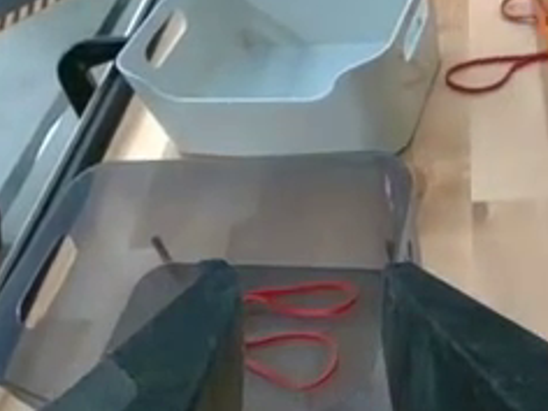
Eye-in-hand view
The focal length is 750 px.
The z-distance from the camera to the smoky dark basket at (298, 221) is 16.3 inches.
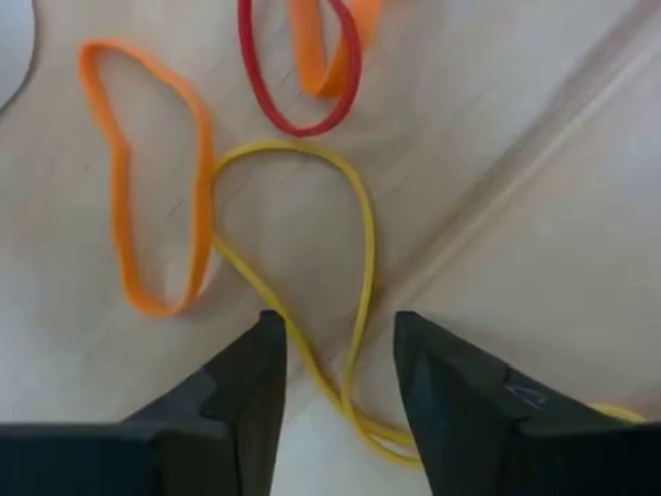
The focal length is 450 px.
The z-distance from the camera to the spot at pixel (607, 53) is 3.7 inches.
